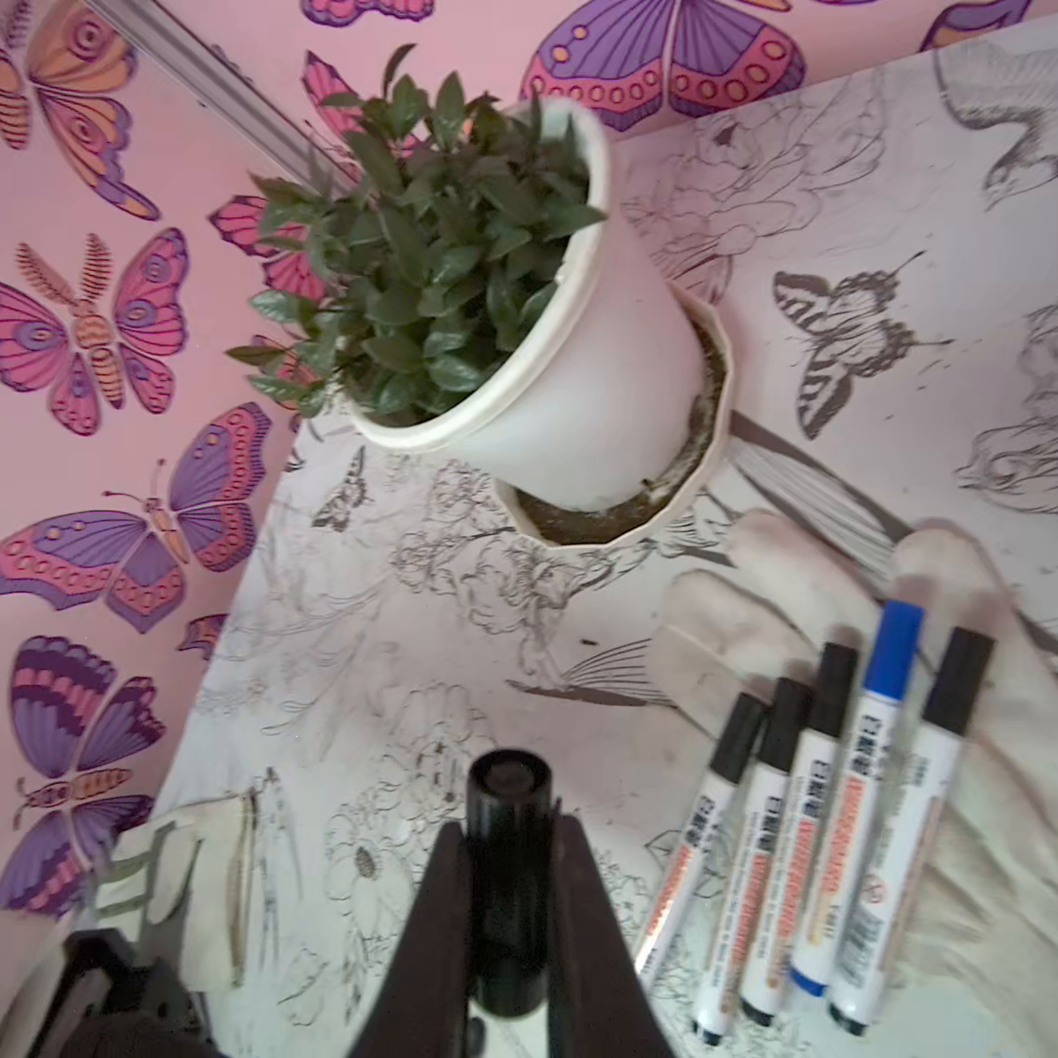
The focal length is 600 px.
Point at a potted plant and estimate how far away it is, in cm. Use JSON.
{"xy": [499, 332], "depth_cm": 24.7}
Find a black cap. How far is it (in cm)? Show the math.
Location: (964, 663)
Endpoints: (942, 727), (974, 632)
Span in pixels = √((974 − 942)² + (727 − 632)²) = 100 px
Physical span ≈ 3.3 cm
Distance = focal length × physical span ÷ span in pixels = 600 × 3.3 ÷ 100 = 19.8 cm
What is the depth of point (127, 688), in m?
0.653
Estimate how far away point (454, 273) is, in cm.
22.9
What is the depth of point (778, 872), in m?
0.231
